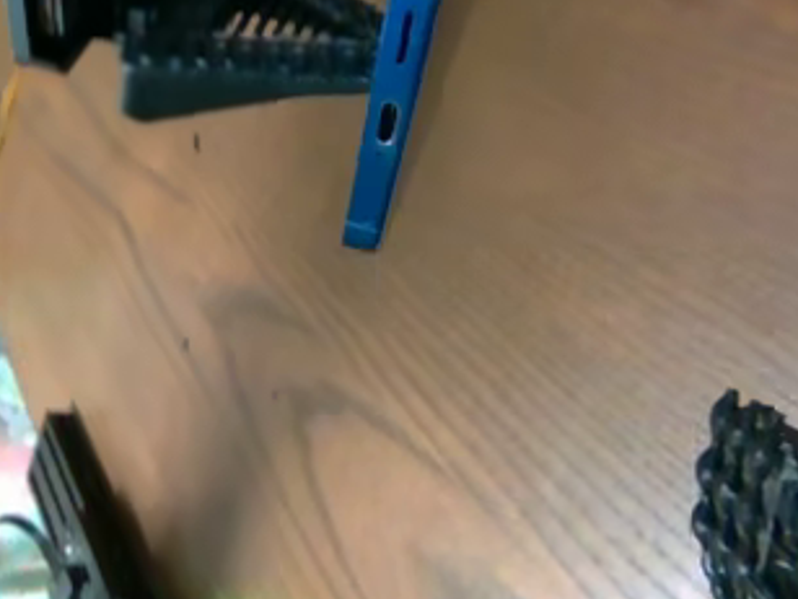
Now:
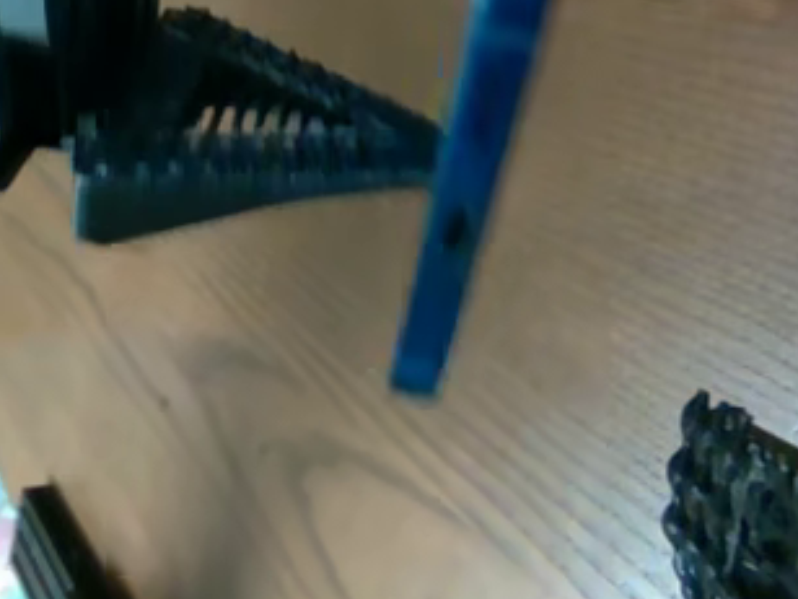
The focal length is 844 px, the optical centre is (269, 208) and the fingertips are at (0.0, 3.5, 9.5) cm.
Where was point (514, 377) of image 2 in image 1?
[512, 346]
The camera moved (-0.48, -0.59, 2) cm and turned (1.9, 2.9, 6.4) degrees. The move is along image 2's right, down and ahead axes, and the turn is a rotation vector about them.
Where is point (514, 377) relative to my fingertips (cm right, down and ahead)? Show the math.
Match in image 1: (512, 346)
Lens distortion: small
Corrected for the turn = (512, 346) rotated by (-1.9, -2.9, -6.4) degrees = (483, 347)
Parallax in x = 483 − 514 = -31 px
Pixels from centre = 483 − 269 = 214 px
Depth = (focal length × move right − pixels from centre × move ahead) ÷ parallax = (844 × (-0.48) − 214 × 2) ÷ (-31) = (-405.12 − 428) ÷ (-31) = -833.12 ÷ (-31) = 26.9 cm
Right of the camera = (x − centre x) × depth ÷ focal length = (514 − 269) × 26.9 ÷ 844 = 7.8 cm
Down from the camera = (y − centre y) × depth ÷ focal length = (377 − 208) × 26.9 ÷ 844 = 5.4 cm
From the fingertips = (right, down, depth) − fingertips = (7.8, 5.4, 26.9) − (0.0, 3.5, 9.5) = (7.8, 1.9, 17.4) cm
Between the fingers? no
